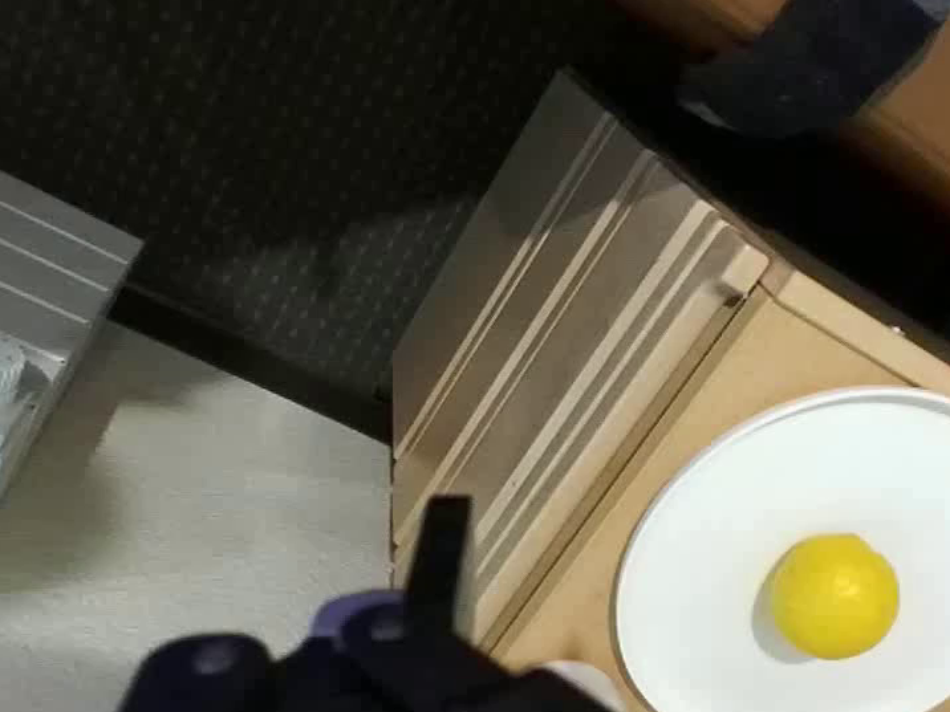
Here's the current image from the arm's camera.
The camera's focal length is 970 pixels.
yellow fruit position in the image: column 833, row 595
